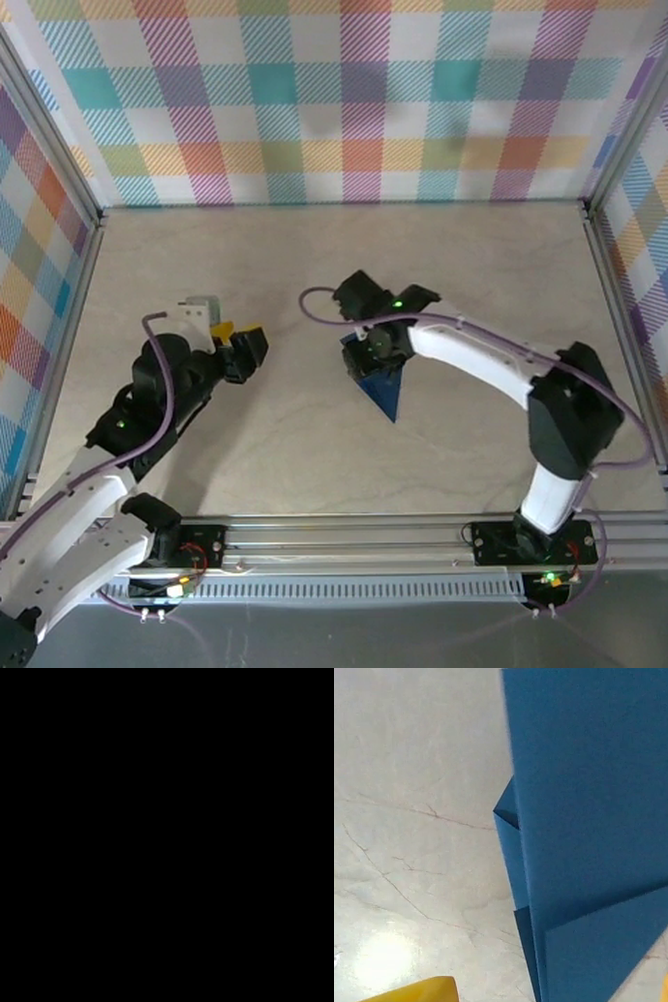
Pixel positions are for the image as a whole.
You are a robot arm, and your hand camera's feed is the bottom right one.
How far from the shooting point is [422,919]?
0.641ft

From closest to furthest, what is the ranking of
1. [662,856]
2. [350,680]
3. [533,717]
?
[533,717] → [662,856] → [350,680]

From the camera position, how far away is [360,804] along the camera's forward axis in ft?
0.633

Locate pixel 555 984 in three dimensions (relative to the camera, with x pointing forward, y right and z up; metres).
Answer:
(0.170, 0.025, -0.068)

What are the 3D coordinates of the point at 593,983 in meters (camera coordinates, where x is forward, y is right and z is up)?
(0.177, 0.045, -0.072)

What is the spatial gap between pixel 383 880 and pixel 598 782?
115mm

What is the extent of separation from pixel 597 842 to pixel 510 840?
0.045 meters

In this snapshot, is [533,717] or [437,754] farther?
[437,754]

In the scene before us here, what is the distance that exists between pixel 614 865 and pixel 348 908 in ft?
0.434

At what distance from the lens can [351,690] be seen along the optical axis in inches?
7.40

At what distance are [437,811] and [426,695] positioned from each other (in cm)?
5.3

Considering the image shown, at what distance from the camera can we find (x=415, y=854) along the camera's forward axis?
192 millimetres

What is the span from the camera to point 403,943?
0.198 metres

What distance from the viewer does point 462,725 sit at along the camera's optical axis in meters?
0.183

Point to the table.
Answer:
(356,813)

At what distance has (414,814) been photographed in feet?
0.624

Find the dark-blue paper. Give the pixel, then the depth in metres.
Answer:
(611,794), 0.156 metres

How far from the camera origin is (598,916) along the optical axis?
165 millimetres

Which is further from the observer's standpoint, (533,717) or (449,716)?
(449,716)
